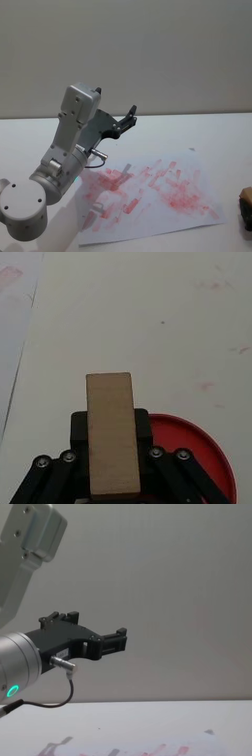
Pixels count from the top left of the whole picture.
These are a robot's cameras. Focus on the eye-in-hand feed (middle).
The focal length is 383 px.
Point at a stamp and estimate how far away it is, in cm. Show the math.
Pixel: (110, 411)
Edge pixels: (88, 436), (136, 433)
Span in pixels = √((136 − 88)² + (436 − 433)²) = 48 px
Physical span ≈ 1.8 cm
Distance = focal length × physical span / span in pixels = 383 × 1.8 / 48 = 14.4 cm
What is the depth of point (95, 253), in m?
0.256
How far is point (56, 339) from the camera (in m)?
0.215
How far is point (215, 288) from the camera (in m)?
0.246
